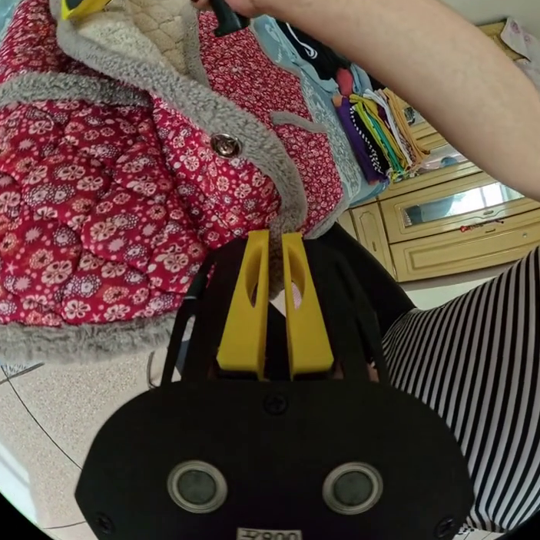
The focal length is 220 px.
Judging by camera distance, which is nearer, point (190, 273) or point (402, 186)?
point (190, 273)

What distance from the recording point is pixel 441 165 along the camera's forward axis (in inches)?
52.75

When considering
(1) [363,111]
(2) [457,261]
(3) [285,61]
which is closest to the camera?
(3) [285,61]

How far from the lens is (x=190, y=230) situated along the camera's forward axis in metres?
0.217

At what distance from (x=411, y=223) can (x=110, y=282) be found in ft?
6.896

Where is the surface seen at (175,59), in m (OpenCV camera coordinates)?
(-0.152, -0.314, 0.208)

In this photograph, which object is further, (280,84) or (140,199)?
(280,84)

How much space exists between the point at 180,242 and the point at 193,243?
0.014m

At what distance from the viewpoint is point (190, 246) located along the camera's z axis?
8.35 inches

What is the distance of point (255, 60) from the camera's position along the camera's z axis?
34.3 cm

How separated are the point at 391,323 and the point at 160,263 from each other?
468mm

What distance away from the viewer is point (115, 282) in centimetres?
16.2

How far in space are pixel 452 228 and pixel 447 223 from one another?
65 millimetres

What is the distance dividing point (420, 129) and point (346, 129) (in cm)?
117.1

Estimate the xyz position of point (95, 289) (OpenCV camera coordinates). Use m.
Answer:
(-0.147, 0.022, 0.149)

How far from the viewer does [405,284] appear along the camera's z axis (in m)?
1.906

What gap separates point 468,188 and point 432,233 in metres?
0.529

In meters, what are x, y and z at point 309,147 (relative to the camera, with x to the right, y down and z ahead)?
(0.083, -0.256, 0.403)

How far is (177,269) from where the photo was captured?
199mm

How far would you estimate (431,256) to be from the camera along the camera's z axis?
5.397 feet

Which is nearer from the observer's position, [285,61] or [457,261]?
[285,61]

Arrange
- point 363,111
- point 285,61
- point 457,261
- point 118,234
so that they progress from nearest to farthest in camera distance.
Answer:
point 118,234 < point 285,61 < point 363,111 < point 457,261

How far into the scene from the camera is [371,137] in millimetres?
796
